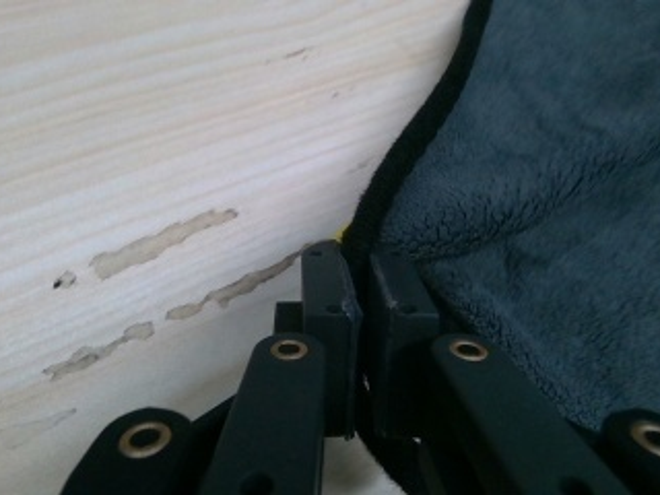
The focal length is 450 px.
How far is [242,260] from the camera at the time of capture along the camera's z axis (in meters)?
0.136

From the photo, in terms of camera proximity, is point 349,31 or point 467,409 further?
point 349,31

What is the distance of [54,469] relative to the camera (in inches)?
4.11

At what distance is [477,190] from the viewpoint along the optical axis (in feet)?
0.464

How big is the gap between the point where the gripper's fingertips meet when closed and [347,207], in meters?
0.041

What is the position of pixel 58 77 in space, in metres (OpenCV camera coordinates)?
(-0.100, -0.063, 0.159)

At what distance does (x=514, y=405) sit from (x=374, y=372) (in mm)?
28

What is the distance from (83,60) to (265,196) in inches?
3.60

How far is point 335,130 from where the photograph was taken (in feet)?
0.538

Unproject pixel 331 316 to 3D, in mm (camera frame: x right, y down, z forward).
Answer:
(0, 12, 79)

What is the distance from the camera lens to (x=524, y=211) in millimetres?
142

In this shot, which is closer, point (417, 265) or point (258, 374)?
point (258, 374)

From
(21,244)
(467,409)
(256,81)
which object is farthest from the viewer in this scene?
(256,81)

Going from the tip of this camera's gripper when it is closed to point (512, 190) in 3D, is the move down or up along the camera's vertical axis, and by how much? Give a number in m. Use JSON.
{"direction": "up", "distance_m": 0.026}

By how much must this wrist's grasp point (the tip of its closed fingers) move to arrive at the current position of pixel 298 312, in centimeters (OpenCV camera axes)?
(-1.1, 0.6, -2.3)

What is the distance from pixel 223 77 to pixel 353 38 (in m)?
0.059

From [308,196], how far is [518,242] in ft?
0.223

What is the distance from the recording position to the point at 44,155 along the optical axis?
0.471ft

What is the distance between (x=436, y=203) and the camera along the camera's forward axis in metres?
0.136

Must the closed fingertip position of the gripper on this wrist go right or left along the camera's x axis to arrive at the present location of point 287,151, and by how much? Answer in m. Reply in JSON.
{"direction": "left", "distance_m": 0.020}

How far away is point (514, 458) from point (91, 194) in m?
0.137

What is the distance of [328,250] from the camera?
11.0cm

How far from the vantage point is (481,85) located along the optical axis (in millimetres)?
179

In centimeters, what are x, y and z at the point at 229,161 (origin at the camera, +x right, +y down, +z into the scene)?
(-3.4, -2.9, 15.2)

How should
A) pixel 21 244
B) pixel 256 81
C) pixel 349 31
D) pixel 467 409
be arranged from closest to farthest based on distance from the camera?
pixel 467 409 < pixel 21 244 < pixel 256 81 < pixel 349 31

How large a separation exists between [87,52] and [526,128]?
0.169 meters
